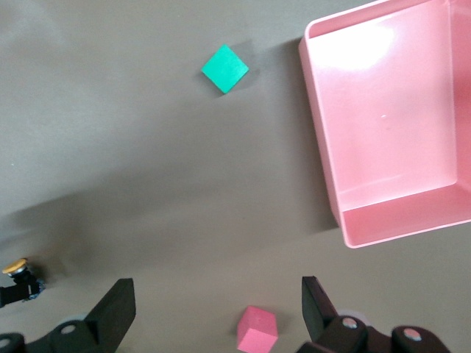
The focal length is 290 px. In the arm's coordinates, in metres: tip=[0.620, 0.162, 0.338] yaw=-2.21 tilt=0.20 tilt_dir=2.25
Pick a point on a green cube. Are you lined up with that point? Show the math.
Green cube: at (224, 69)
Spot straight below the gripper: (238, 151)
Gap right in the picture ≈ -0.017 m
Gap up in the picture ≈ 0.129 m
Picture right, in the arm's axes = (cos(yaw), sin(yaw)) = (cos(-2.21), sin(-2.21)) = (-0.597, -0.803)
Picture up, in the arm's axes = (-sin(yaw), cos(yaw)) = (0.803, -0.597)
Move = gap right · picture right + gap up · picture up = -0.017 · (-0.597, -0.803) + 0.129 · (0.803, -0.597) = (0.114, -0.063) m
Goal = tip + move = (0.620, 0.162) + (0.114, -0.063) = (0.734, 0.099) m
Distance to move = √(0.114² + (-0.063)²) = 0.130 m
Lined up (within 0.02 m)? 0.130 ≥ 0.02, so no
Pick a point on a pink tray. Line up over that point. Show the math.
Pink tray: at (386, 62)
Spot straight below the gripper: (238, 151)
Gap right in the picture ≈ 0.229 m
Gap up in the picture ≈ 0.140 m
Picture right, in the arm's axes = (cos(yaw), sin(yaw)) = (cos(-2.21), sin(-2.21)) = (-0.597, -0.803)
Picture up, in the arm's axes = (-sin(yaw), cos(yaw)) = (0.803, -0.597)
Move = gap right · picture right + gap up · picture up = 0.229 · (-0.597, -0.803) + 0.140 · (0.803, -0.597) = (-0.024, -0.267) m
Goal = tip + move = (0.620, 0.162) + (-0.024, -0.267) = (0.596, -0.105) m
Distance to move = √((-0.024)² + (-0.267)²) = 0.268 m
Lined up already (within 0.02 m)? 0.268 ≥ 0.02, so no
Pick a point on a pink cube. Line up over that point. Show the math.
Pink cube: at (257, 332)
Spot straight below the gripper: (238, 151)
Gap right in the picture ≈ 0.036 m
Gap up in the picture ≈ -0.338 m
Picture right, in the arm's axes = (cos(yaw), sin(yaw)) = (cos(-2.21), sin(-2.21)) = (-0.597, -0.803)
Picture up, in the arm's axes = (-sin(yaw), cos(yaw)) = (0.803, -0.597)
Move = gap right · picture right + gap up · picture up = 0.036 · (-0.597, -0.803) + (-0.338) · (0.803, -0.597) = (-0.293, 0.173) m
Goal = tip + move = (0.620, 0.162) + (-0.293, 0.173) = (0.327, 0.335) m
Distance to move = √((-0.293)² + 0.173²) = 0.340 m
Lined up already (within 0.02 m)? 0.340 ≥ 0.02, so no
